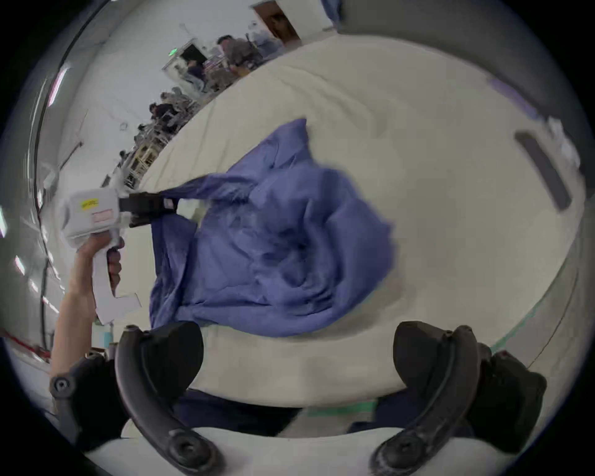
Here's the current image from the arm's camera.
distance from camera to the surface at (224, 302):
221 millimetres
the surface at (357, 309) z-depth:
162 millimetres
the surface at (410, 298) depth value:
142 millimetres
lens-to-surface at (328, 376) distance:
149 millimetres
the surface at (162, 131) behind the surface at (338, 135) (depth):
2924 millimetres
the surface at (363, 107) camera distance:
242 millimetres
